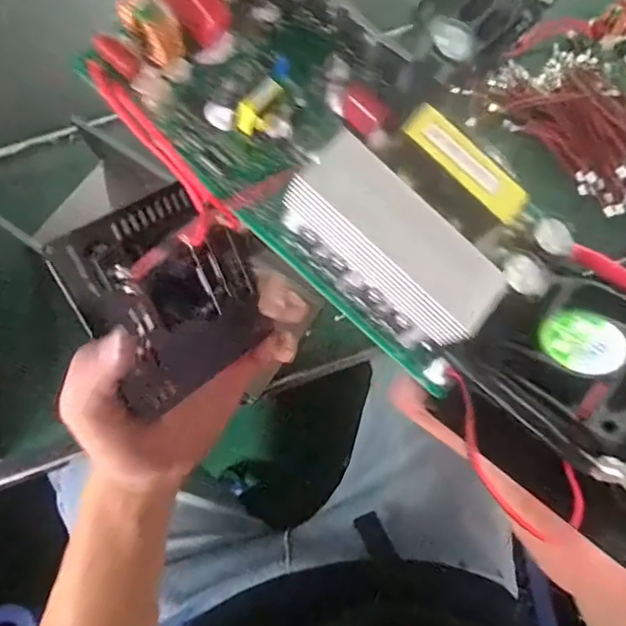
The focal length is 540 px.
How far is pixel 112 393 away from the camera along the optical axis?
0.249m

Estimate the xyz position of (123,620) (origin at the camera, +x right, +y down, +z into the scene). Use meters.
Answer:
(-0.109, 0.177, 0.312)

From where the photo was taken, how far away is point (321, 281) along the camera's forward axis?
0.669 feet

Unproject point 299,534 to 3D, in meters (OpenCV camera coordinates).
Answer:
(-0.013, 0.221, 0.541)

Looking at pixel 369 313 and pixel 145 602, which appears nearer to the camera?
pixel 369 313

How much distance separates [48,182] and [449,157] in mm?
432

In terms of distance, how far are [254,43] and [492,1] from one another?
35.1 cm

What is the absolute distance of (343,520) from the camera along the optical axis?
1.785 ft

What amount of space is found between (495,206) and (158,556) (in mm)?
281

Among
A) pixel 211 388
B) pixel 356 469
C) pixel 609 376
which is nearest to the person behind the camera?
pixel 609 376

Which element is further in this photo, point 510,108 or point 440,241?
point 510,108

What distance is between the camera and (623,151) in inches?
17.46

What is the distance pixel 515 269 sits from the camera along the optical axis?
0.185m

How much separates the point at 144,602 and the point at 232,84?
0.296 meters

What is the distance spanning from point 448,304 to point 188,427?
0.186 metres

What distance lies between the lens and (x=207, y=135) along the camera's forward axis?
0.673 ft

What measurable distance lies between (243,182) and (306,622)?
423mm

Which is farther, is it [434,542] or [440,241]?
[434,542]

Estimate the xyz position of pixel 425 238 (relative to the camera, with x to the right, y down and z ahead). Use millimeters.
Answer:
(33, -22, 159)

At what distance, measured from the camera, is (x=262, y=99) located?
195 millimetres

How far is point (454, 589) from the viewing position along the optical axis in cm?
47.9

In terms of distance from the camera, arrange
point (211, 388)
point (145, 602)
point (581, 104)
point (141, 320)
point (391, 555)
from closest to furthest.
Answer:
point (141, 320)
point (211, 388)
point (145, 602)
point (581, 104)
point (391, 555)

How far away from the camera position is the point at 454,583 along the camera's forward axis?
482 millimetres
